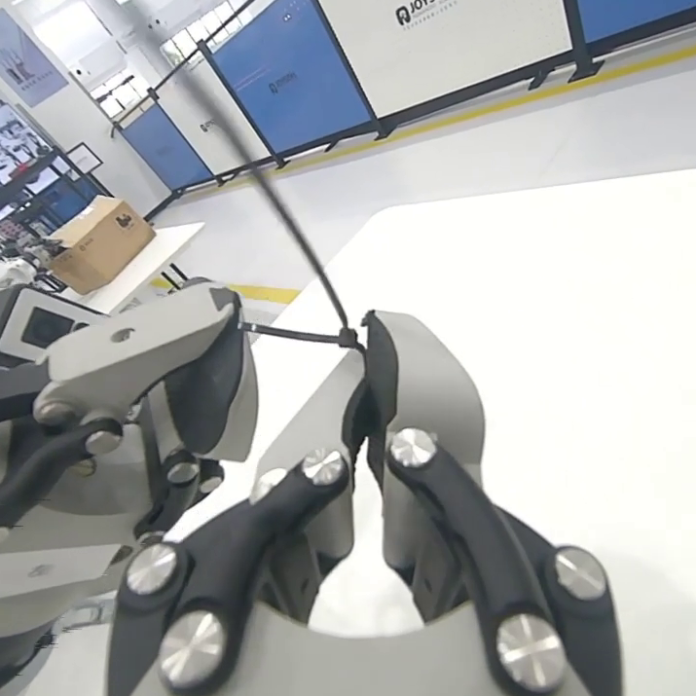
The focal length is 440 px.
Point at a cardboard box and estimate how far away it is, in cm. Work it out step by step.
Location: (103, 239)
Edge pixels: (60, 279), (132, 207)
Size in the image = √((132 − 60)² + (279 − 207)²) = 102 px
Actual size ≈ 36.2 cm
Distance = focal length × actual size ÷ size in the image = 440 × 36.2 ÷ 102 = 156.2 cm
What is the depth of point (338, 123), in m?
3.246
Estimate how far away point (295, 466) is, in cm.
8.7
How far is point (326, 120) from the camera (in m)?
3.266
